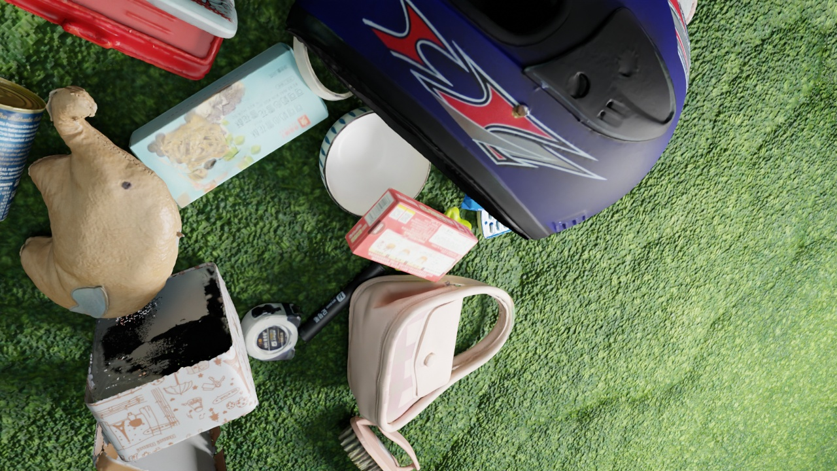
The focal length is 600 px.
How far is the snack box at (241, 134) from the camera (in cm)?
57.6
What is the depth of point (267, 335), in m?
0.69
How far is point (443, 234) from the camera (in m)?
0.72
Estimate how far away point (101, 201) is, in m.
0.50
